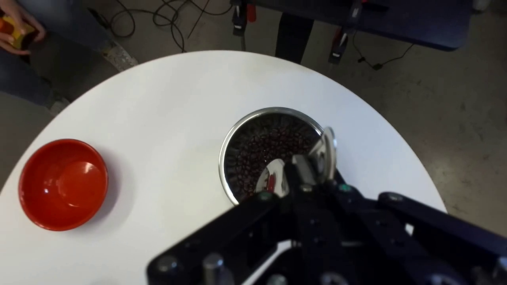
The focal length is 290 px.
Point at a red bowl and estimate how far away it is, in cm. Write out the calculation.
Pixel: (64, 174)
Opposite edges: (63, 139), (63, 230)
Apparent span = 230 - 139 = 91 px
Real span ~ 16.2 cm
Distance = focal length * real span / apparent span = 290 * 16.2 / 91 = 51.6 cm
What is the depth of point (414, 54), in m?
1.373
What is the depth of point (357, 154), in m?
0.569
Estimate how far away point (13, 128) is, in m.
1.341
